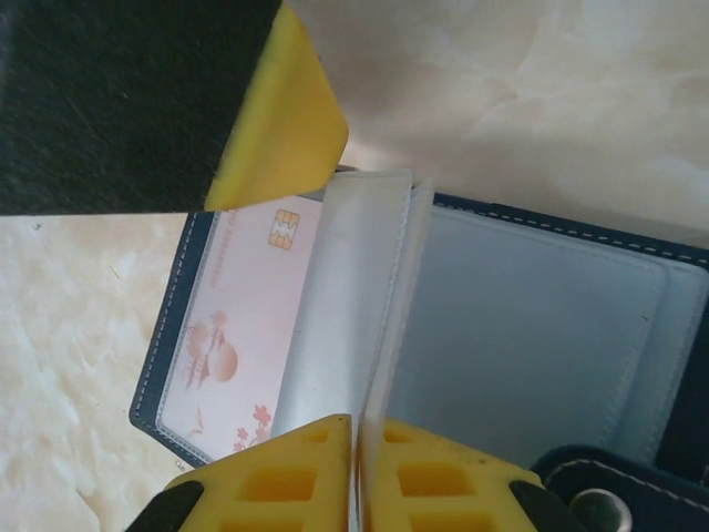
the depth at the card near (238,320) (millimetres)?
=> 138
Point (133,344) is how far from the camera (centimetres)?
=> 17.2
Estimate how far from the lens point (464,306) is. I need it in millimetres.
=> 109
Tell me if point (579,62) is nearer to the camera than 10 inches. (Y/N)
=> Y
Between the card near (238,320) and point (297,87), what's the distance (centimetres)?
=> 8.3
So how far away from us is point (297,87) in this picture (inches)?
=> 3.0
